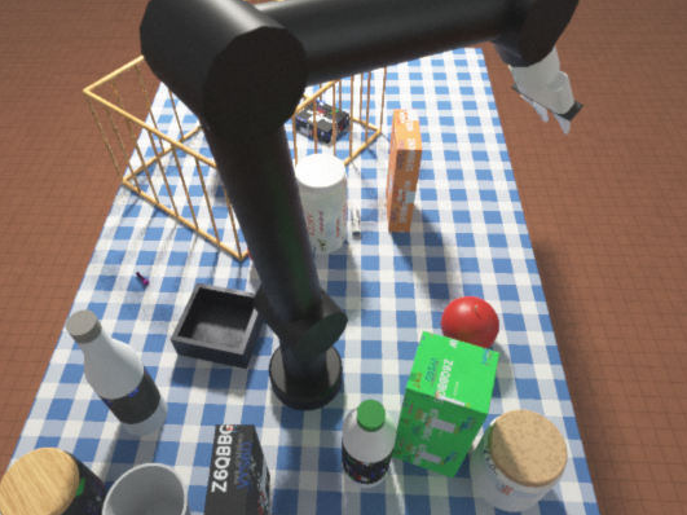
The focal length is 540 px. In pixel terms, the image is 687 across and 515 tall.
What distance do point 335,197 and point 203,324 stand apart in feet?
0.889

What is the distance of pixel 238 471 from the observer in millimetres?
504

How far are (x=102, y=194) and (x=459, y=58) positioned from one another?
1.306m

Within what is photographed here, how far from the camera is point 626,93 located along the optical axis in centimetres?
225.3

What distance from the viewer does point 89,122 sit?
213.3 centimetres

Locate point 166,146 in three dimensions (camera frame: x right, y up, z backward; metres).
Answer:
(-0.350, 0.218, -1.049)

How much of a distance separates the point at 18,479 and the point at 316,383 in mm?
349

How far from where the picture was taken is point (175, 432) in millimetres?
695

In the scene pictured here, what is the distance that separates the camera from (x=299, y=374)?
2.220 feet

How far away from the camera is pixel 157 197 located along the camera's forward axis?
0.927 m

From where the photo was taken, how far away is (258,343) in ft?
2.555

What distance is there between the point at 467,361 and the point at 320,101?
0.710 m

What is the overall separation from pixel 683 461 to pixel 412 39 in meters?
1.368

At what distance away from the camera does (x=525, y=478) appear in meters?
0.567

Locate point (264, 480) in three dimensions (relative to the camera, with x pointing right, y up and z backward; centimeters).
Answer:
(-9.0, -25.3, -60.8)

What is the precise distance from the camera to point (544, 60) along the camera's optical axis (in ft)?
1.801

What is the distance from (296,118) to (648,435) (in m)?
1.147

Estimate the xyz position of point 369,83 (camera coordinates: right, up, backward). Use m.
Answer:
(0.044, 0.302, -0.940)
